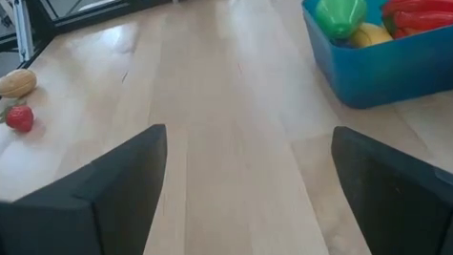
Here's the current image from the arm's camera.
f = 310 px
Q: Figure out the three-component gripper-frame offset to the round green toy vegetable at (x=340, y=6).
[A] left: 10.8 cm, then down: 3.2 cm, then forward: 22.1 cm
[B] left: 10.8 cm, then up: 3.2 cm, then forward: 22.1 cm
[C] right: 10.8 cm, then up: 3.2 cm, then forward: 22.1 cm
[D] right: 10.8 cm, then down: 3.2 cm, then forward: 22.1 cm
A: [C] right: 10.8 cm, then up: 3.2 cm, then forward: 22.1 cm
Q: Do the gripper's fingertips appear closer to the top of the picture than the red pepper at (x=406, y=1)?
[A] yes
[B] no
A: [B] no
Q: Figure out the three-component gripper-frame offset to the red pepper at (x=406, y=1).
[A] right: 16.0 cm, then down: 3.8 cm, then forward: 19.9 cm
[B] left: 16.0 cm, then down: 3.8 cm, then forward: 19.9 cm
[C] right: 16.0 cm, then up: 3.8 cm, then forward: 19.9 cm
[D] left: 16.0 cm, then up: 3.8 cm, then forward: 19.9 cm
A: [C] right: 16.0 cm, then up: 3.8 cm, then forward: 19.9 cm
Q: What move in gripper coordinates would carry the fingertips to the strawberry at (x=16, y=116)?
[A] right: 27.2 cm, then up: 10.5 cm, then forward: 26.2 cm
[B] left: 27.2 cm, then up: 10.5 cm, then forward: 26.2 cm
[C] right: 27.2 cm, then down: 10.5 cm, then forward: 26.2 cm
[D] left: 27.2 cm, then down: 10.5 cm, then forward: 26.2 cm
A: [D] left: 27.2 cm, then down: 10.5 cm, then forward: 26.2 cm
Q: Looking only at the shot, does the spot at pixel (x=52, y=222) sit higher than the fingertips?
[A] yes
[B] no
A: [B] no
